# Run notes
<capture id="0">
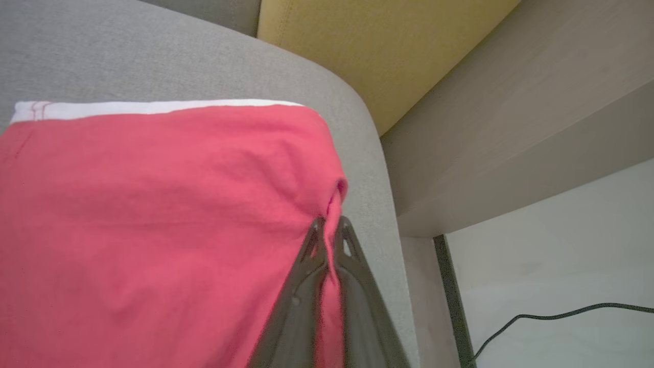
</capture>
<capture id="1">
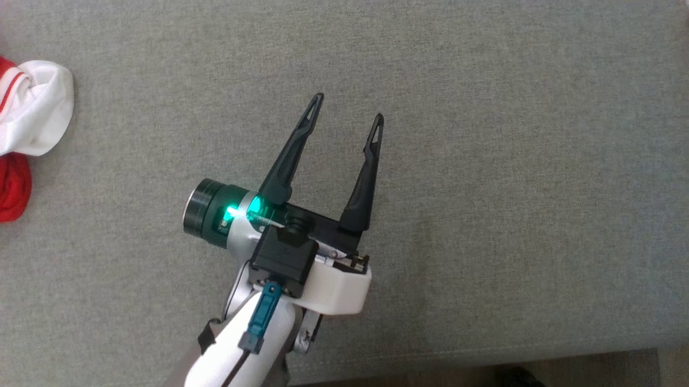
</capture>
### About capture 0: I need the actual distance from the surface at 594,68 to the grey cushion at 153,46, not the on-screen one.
Approximately 456 mm.

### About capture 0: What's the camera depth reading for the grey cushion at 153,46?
About 206 mm.

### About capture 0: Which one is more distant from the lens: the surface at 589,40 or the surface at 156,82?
The surface at 589,40 is further away.

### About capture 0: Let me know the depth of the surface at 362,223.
That's 228 mm.

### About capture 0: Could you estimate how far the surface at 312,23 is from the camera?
Maybe 324 mm.

